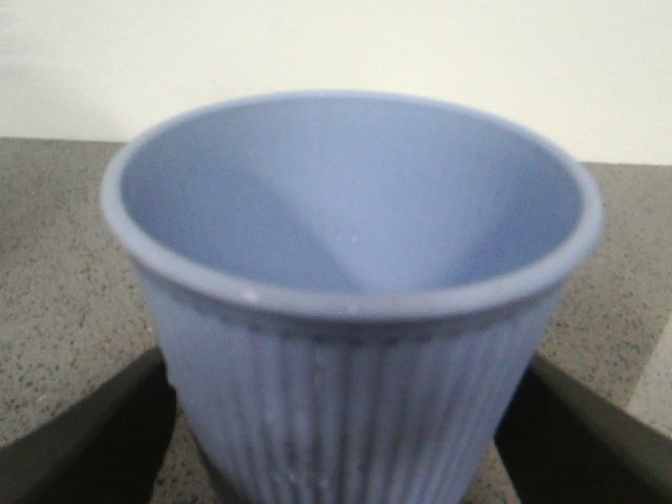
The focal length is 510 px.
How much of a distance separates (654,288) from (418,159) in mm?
192

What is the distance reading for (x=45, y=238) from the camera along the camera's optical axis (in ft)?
0.879

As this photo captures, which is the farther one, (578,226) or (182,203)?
(182,203)

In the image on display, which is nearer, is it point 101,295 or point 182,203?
point 182,203

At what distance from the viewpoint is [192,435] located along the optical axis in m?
0.169

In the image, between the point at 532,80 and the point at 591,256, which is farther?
the point at 532,80

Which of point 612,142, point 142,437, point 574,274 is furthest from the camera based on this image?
point 612,142

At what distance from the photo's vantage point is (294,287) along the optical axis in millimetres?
127

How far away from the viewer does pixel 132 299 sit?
0.228 m

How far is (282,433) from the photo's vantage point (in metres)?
0.072

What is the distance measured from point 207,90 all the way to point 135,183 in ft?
0.977

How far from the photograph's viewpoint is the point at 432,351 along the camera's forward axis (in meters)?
0.063

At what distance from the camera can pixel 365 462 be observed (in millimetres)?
74

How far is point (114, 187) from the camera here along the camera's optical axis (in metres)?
0.082

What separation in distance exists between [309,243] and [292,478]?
2.35 inches

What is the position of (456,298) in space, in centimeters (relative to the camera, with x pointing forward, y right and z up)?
(6.2, 1.4, -0.7)

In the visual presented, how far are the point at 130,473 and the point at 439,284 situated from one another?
0.076m

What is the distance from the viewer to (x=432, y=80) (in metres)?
0.354

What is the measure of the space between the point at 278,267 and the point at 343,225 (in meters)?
0.019

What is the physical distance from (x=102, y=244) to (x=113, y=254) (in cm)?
1.4

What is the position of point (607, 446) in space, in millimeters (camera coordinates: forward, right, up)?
(74, 38, -29)

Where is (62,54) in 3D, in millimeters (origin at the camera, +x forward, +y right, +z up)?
(354, -189, 128)

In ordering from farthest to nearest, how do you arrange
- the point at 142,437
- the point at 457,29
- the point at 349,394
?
1. the point at 457,29
2. the point at 142,437
3. the point at 349,394
